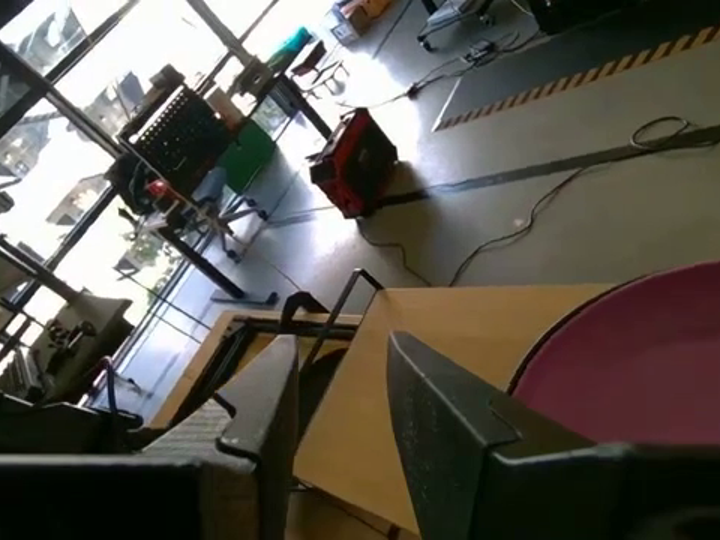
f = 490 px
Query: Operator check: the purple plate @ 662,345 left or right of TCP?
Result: right
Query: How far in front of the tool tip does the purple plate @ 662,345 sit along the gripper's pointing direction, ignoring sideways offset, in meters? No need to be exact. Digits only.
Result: 0.14
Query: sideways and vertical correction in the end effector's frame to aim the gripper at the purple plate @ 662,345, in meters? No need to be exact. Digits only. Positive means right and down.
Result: (0.20, 0.08)
